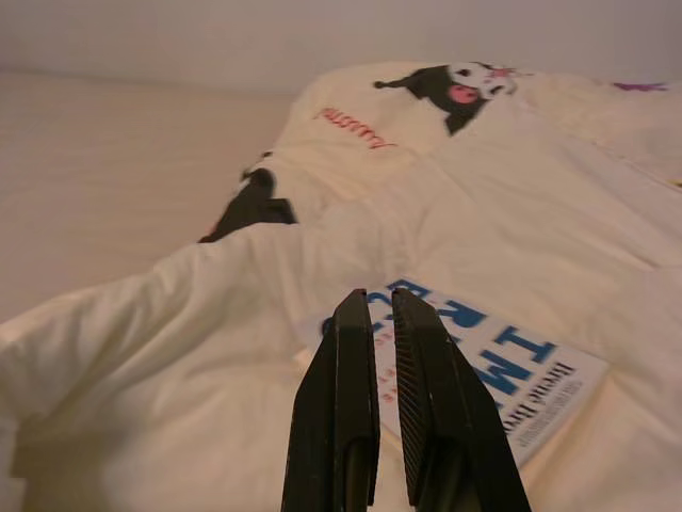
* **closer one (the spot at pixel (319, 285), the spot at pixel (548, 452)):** spot at pixel (548, 452)
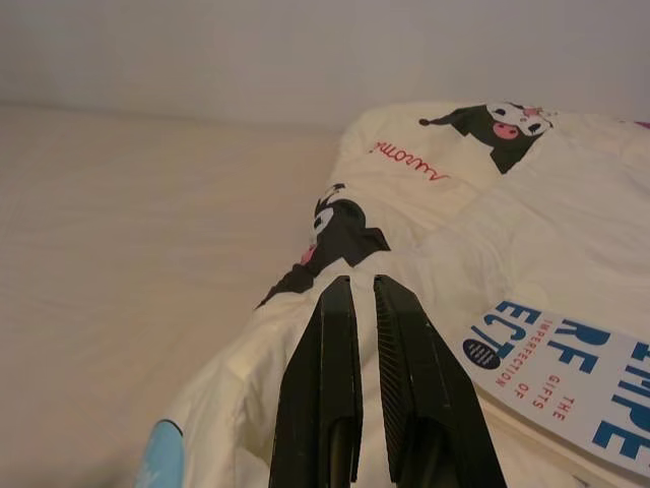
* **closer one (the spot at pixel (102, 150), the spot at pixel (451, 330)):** spot at pixel (451, 330)
